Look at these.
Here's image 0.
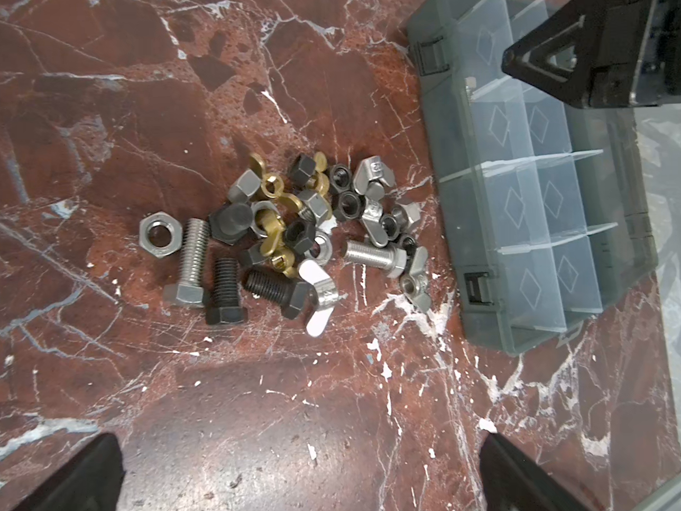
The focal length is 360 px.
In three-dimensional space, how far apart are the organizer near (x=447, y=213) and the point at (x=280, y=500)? approx. 258 millimeters
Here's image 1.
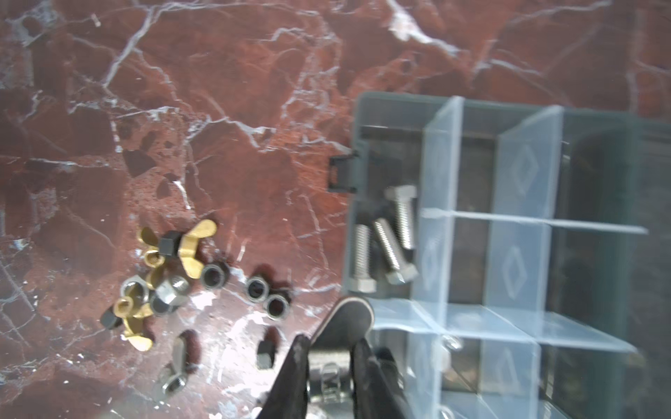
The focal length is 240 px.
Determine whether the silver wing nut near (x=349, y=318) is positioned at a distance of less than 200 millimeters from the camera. yep
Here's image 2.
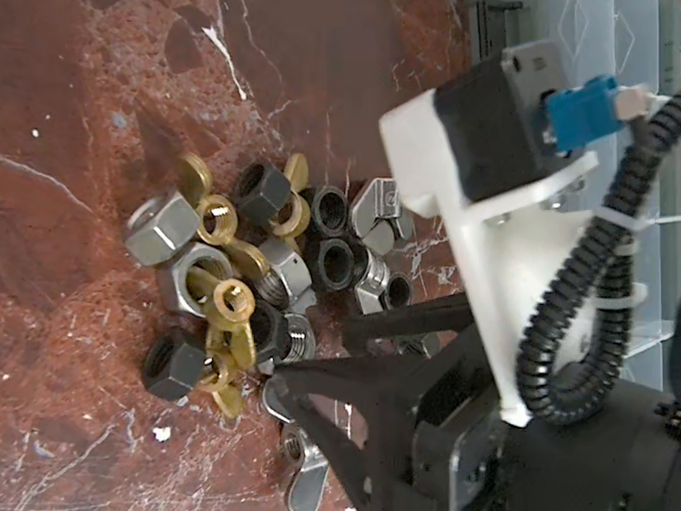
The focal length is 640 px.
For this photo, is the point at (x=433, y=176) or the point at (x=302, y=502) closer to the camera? the point at (x=433, y=176)
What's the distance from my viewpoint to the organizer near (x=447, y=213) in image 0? approx. 341 millimeters
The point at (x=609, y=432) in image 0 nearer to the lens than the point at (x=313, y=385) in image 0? nope
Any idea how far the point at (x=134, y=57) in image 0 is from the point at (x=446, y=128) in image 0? approx. 249 millimeters
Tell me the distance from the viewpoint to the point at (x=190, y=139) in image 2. approx. 246 millimeters
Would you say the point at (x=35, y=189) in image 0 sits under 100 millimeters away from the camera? nope
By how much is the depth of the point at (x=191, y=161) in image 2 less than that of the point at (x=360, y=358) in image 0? 63 millimeters
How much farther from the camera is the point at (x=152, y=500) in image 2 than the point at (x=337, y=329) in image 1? 138 millimeters
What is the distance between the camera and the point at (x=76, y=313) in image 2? approx. 215 millimeters
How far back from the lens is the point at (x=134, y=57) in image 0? approx. 211 millimeters
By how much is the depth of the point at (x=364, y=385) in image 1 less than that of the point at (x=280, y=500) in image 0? 170 millimeters
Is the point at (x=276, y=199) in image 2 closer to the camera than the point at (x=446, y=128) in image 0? yep
